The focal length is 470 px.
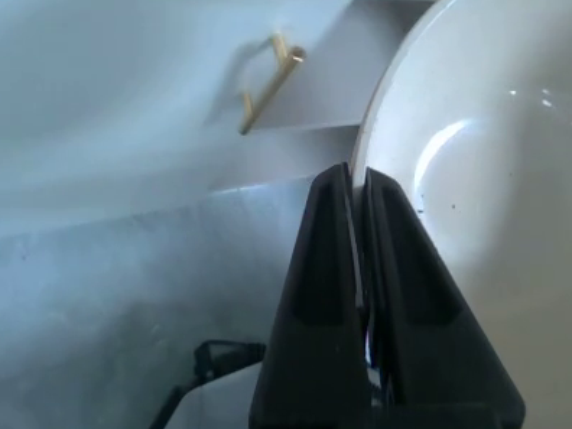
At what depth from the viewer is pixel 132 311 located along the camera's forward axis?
2.920ft

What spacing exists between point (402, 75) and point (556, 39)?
6.5cm

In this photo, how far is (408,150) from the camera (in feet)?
0.52

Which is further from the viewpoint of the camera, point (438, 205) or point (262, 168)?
point (262, 168)

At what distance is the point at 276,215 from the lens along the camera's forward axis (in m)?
0.99

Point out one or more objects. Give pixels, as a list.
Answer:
- brass handle (276, 88)

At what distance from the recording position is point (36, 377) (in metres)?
0.83

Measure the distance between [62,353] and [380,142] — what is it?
861 mm

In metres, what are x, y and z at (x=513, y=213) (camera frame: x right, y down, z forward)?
(0.087, -0.001, 0.173)

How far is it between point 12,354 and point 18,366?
0.072 feet

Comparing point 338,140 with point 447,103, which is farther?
point 338,140

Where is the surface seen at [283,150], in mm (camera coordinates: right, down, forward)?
(-3, -121, 889)

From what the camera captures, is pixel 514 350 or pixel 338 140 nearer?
pixel 514 350

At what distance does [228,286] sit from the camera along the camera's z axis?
0.96m

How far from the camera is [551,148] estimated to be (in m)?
0.17

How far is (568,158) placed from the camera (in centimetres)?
16.9

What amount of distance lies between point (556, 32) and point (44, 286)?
34.55 inches

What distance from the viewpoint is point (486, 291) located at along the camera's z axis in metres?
0.17
